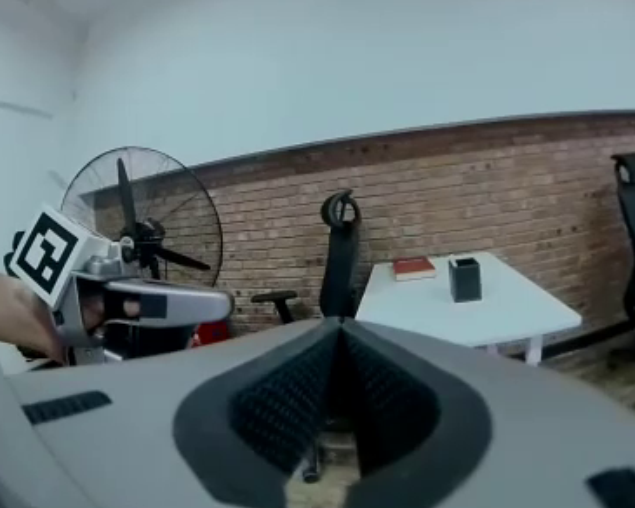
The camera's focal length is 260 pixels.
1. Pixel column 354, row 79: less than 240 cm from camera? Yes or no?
yes
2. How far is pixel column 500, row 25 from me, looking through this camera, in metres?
0.833 m
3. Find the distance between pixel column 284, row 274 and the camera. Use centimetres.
156.5 cm
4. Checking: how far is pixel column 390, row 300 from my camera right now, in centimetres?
90.5 cm
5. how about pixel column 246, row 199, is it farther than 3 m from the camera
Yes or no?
no
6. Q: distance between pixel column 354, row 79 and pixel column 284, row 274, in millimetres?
1142 mm
